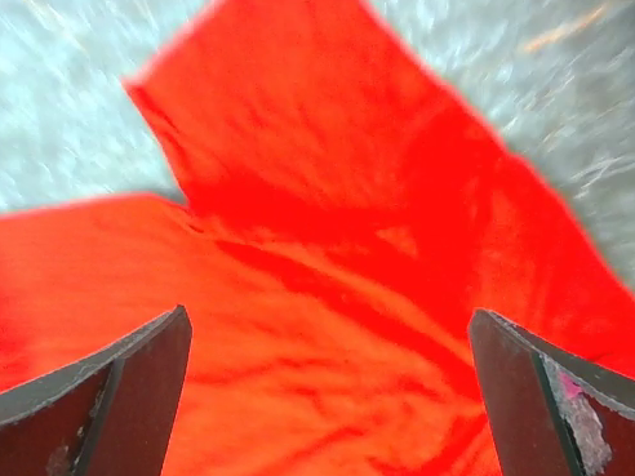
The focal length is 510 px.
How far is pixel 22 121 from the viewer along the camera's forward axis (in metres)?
0.402

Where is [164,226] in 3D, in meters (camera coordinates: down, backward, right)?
(-0.008, -0.361, -0.108)

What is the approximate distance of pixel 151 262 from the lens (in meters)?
0.361

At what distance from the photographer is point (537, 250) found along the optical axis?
0.986ft

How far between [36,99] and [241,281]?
0.225 metres

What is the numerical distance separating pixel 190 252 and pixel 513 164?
0.222 meters

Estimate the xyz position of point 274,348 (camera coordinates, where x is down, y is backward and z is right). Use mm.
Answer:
(73, -332, -28)

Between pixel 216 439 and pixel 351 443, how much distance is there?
0.302ft

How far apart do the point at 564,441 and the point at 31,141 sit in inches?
16.68

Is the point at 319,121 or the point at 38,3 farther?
the point at 38,3

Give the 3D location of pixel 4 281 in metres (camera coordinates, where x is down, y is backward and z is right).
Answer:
(0.034, -0.391, -0.239)

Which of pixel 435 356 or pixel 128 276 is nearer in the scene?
pixel 435 356

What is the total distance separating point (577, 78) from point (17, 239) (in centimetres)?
41.3

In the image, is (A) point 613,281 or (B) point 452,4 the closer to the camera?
(A) point 613,281

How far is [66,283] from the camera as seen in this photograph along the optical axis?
0.377m

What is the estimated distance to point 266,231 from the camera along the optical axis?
34.2 cm

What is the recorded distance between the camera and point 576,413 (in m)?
0.084

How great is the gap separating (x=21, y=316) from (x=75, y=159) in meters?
0.125

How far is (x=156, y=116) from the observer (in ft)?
1.224

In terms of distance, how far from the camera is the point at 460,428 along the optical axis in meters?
0.296

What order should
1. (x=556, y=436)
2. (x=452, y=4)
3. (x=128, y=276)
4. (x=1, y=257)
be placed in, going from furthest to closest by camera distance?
(x=1, y=257)
(x=128, y=276)
(x=452, y=4)
(x=556, y=436)

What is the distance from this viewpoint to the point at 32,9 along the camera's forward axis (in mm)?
411

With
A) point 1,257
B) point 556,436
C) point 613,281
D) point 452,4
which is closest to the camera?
point 556,436
